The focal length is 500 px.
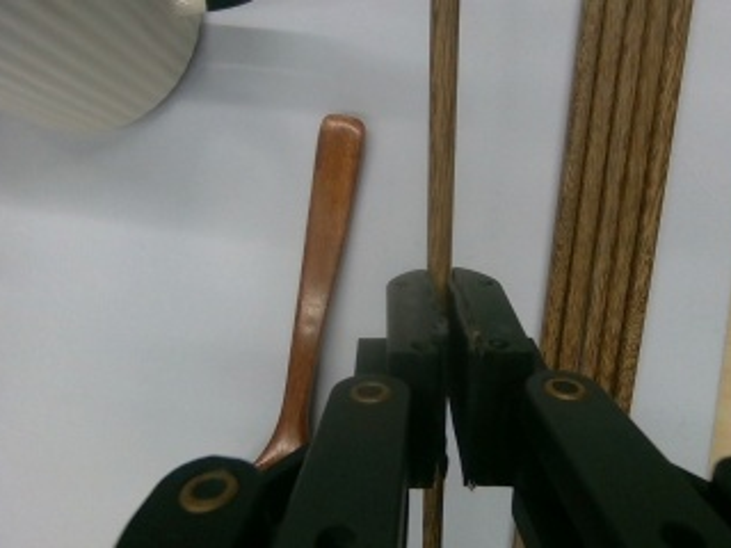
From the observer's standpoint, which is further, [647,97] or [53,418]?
[53,418]

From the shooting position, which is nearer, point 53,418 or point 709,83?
point 709,83

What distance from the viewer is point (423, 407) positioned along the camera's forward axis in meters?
0.08

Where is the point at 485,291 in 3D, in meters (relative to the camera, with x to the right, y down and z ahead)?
(0.024, 0.003, 0.096)

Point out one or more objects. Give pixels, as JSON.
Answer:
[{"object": "single thin wooden chopstick", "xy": [444, 138]}]

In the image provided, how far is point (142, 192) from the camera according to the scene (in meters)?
0.19

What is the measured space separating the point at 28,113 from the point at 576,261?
0.598 ft

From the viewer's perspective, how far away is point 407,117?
0.17 meters

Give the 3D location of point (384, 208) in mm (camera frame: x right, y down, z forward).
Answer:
(7, -23, 174)

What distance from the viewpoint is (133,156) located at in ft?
0.62

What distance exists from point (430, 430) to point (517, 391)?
0.02 metres

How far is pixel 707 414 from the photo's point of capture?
156 millimetres

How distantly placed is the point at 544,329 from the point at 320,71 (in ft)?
0.39

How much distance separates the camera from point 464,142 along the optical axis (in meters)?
0.17

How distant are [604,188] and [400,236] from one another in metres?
0.07

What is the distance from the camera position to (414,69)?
174mm

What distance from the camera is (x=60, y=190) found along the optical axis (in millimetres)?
195

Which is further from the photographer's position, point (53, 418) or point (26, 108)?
point (53, 418)
